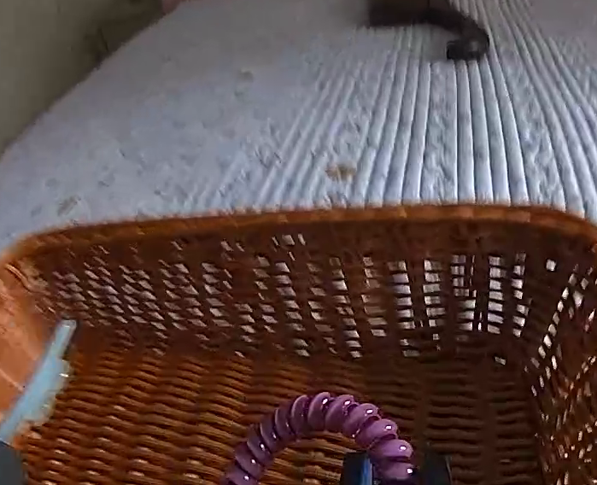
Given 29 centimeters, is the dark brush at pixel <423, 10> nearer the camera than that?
no
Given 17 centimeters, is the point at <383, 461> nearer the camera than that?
yes
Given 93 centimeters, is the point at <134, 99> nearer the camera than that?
yes
